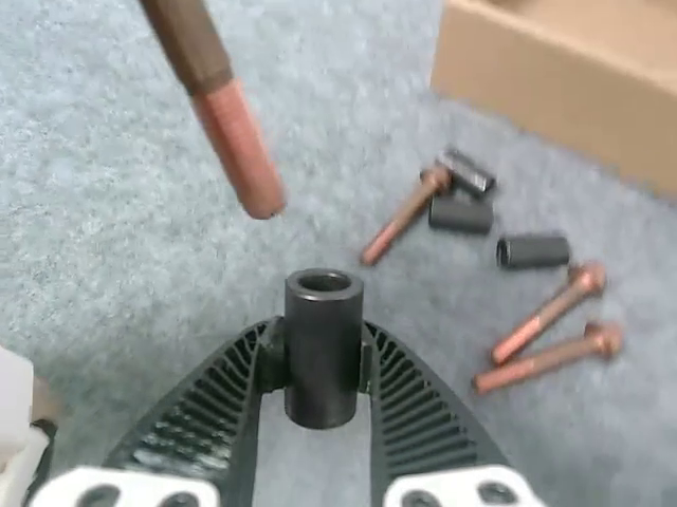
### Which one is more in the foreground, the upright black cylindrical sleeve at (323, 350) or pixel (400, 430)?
Pixel (400, 430)

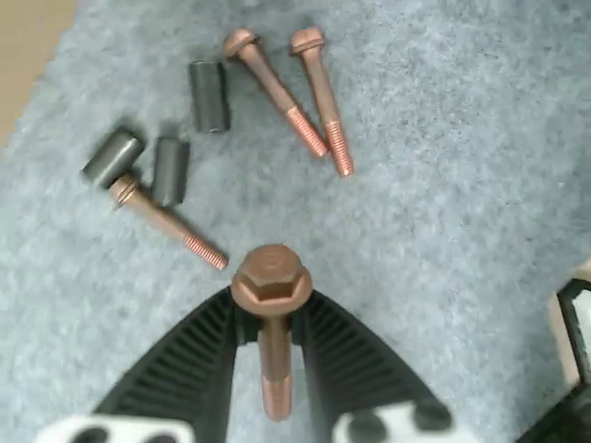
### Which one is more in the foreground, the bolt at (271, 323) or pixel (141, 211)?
The bolt at (271, 323)

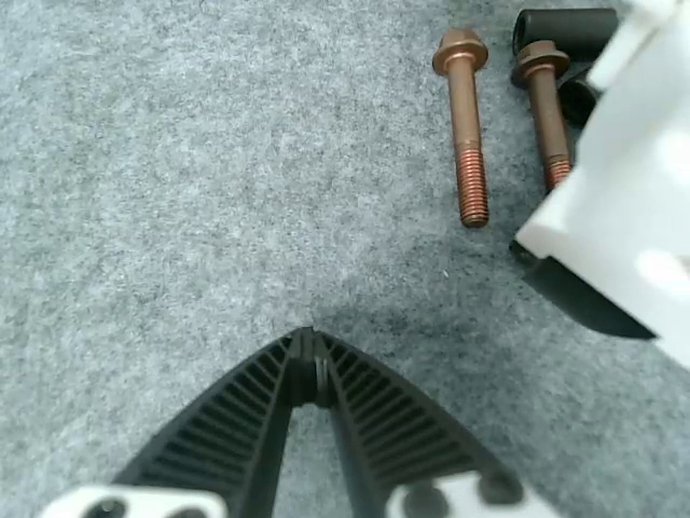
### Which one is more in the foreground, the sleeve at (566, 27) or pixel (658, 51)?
Pixel (658, 51)

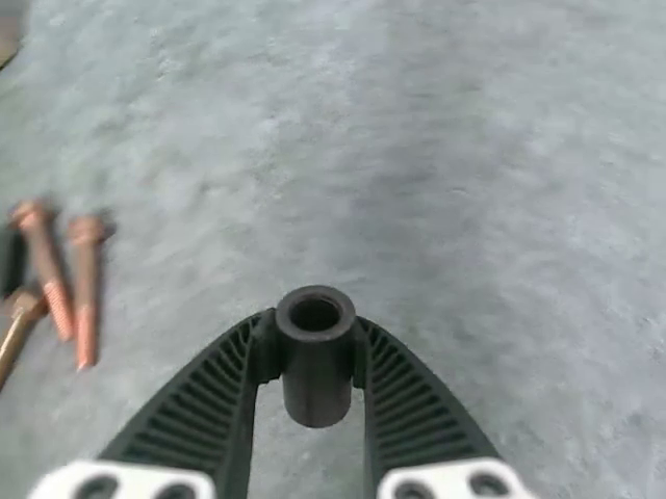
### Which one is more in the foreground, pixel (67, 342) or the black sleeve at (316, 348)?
The black sleeve at (316, 348)

